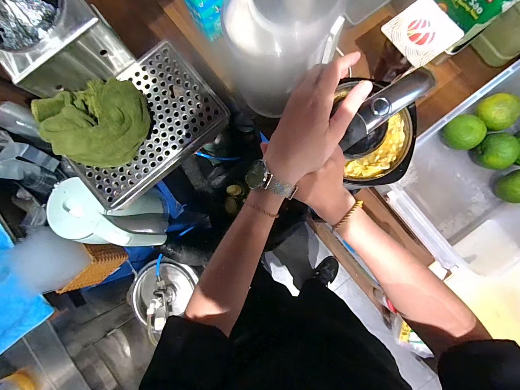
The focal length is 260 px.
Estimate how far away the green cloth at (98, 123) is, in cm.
36.6
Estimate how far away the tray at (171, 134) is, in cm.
39.7
